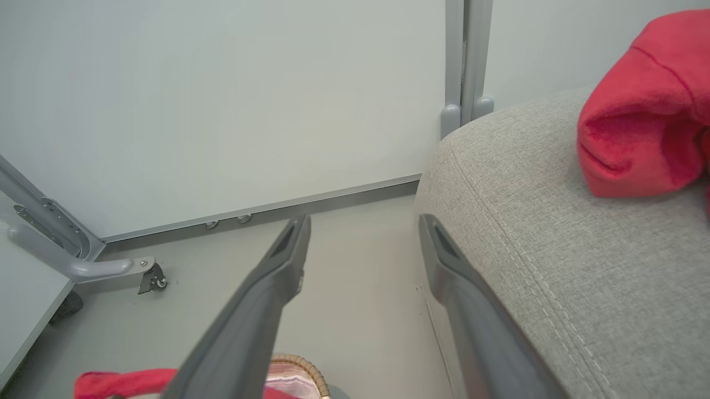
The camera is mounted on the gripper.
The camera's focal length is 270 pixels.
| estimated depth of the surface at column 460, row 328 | 0.070 m |
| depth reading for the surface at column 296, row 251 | 0.088 m |
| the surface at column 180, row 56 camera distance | 0.460 m |
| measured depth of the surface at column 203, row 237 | 0.764 m |
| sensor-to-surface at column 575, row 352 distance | 0.135 m |
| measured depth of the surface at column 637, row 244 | 0.145 m |
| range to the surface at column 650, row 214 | 0.151 m |
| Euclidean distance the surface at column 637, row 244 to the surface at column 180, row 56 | 0.617 m |
